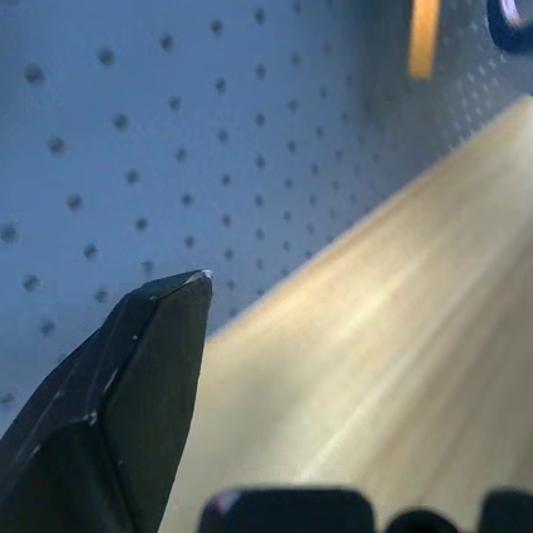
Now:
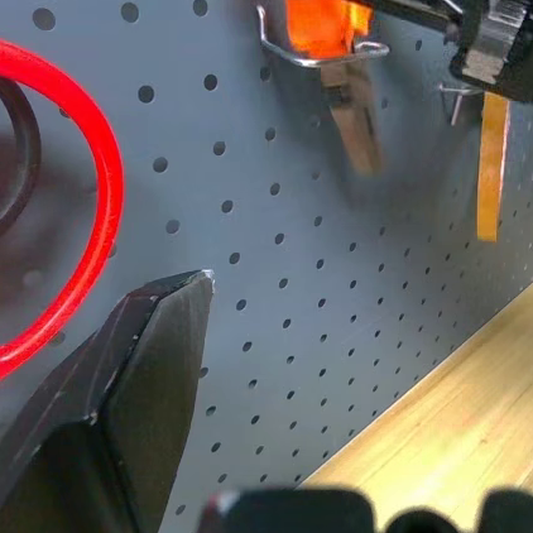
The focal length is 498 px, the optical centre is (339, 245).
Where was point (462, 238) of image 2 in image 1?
[383, 88]
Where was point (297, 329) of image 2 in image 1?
[195, 166]
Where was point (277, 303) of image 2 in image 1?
[169, 132]
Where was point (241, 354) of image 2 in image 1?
[128, 188]
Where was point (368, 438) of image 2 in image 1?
[278, 296]
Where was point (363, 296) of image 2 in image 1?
[272, 138]
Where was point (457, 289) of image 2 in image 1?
[375, 147]
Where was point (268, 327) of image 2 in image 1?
[159, 160]
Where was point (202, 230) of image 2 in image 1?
[60, 16]
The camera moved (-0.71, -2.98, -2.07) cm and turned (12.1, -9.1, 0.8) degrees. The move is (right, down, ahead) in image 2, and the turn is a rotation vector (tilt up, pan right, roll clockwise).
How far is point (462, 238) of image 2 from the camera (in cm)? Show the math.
Match in image 1: (383, 88)
Lens distortion: small
Without the rotation = (383, 88) rotated by (-12.1, 9.1, -0.8) degrees = (460, 194)
Parallax in y = 194 - 238 = -44 px
Pixels from centre = 194 - 245 = -51 px
Depth = (focal length · move down - pixels from centre · move ahead) / parallax = (498 · (-2.98) - (-51) · (-2.07)) / (-44) = (-1484.04 - 105.57) / (-44) = -1589.61 / (-44) = 36.1 cm
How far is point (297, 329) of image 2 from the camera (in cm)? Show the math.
Match in image 1: (195, 166)
Lens distortion: small
Without the rotation = (195, 166) rotated by (-12.1, 9.1, -0.8) degrees = (279, 274)
Parallax in y = 274 - 329 = -55 px
Pixels from centre = 274 - 245 = 29 px
Depth = (focal length · move down - pixels from centre · move ahead) / parallax = (498 · (-2.98) - 29 · (-2.07)) / (-55) = (-1484.04 - (-60.03)) / (-55) = -1424.01 / (-55) = 25.9 cm
